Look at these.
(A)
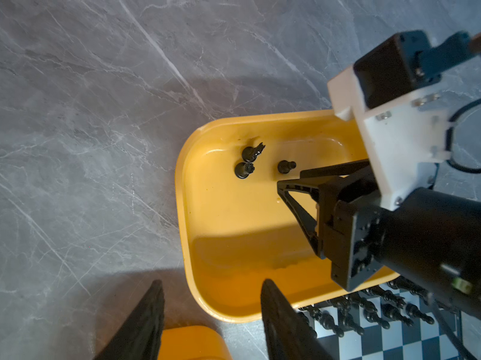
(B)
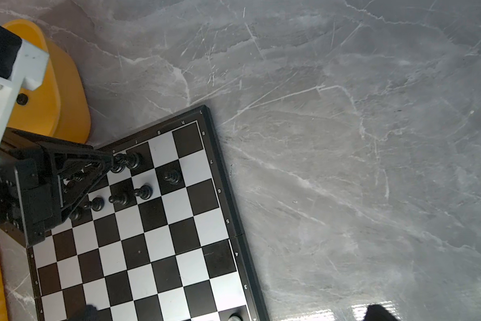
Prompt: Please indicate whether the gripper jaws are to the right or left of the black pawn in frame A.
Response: left

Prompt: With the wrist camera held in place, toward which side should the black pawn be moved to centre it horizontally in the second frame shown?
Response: right

